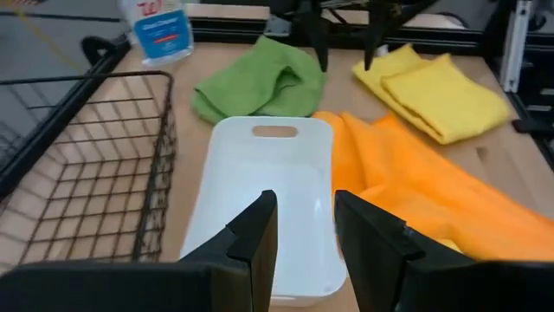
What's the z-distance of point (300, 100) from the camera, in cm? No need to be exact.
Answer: 47 centimeters.
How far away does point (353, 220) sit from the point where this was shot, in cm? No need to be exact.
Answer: 8 centimeters.
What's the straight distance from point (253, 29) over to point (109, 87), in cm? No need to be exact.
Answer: 31 centimeters.
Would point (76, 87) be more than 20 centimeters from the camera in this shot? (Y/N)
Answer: Y.
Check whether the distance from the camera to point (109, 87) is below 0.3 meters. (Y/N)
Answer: N.
